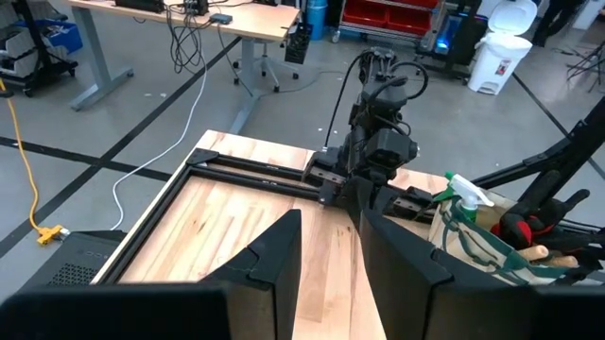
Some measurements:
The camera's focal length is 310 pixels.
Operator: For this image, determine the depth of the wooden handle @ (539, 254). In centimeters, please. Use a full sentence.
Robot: In camera coordinates, the wooden handle @ (539, 254) has a depth of 43.7 centimeters.
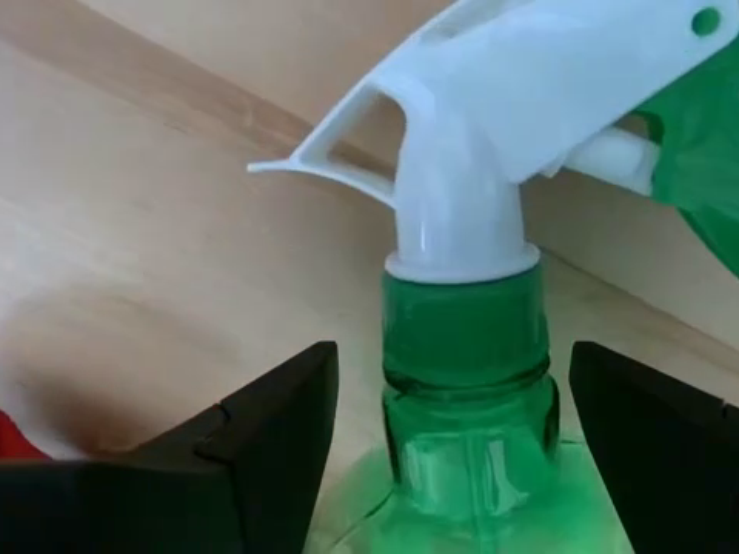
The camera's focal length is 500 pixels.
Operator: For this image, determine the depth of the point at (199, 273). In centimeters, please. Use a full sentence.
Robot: In camera coordinates, the point at (199, 273) has a depth of 12.7 centimeters.
